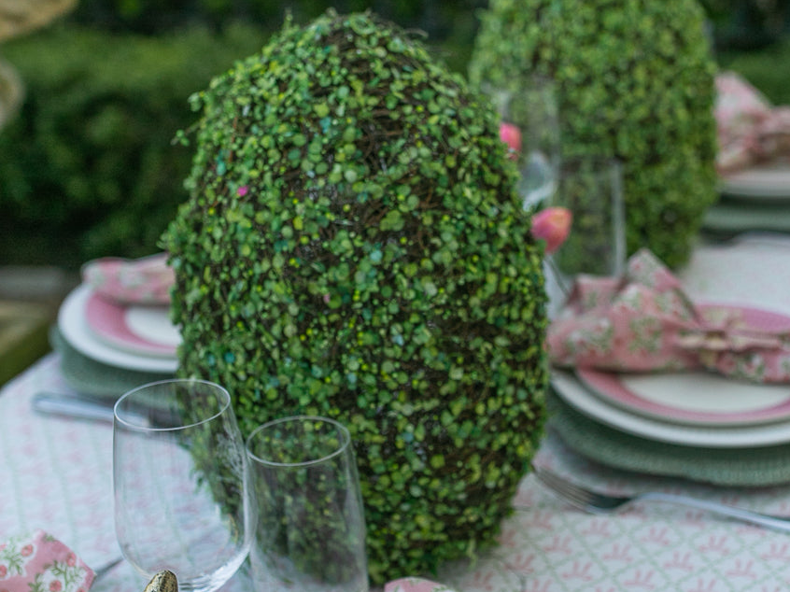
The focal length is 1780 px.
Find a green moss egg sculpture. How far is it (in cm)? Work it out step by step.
Location: (366, 276)
Edges: (280, 31), (466, 553)
Span in the image = √((466 - 280)² + (553 - 31)²) = 554 px
True span ≈ 39.0 cm
Depth = focal length · true span / span in the image = 1780 · 39.0 / 554 = 125.3 cm
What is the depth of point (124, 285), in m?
1.679
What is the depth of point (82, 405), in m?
1.587
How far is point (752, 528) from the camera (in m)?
1.387
